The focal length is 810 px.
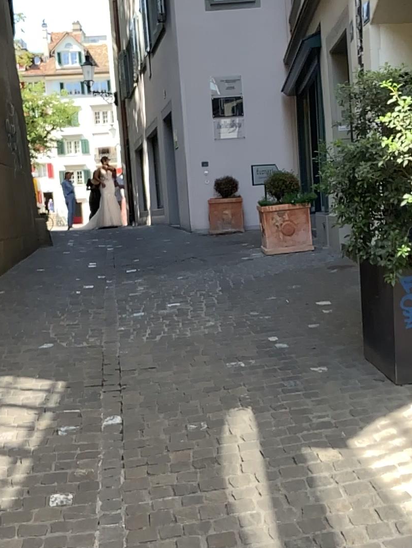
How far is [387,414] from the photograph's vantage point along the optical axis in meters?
3.70

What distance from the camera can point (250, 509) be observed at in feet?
9.61

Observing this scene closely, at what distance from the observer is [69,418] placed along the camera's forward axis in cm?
405

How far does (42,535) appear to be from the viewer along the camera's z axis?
285 cm

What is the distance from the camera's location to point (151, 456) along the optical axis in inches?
138

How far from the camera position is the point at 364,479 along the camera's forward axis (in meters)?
3.05

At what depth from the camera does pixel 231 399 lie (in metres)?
4.16
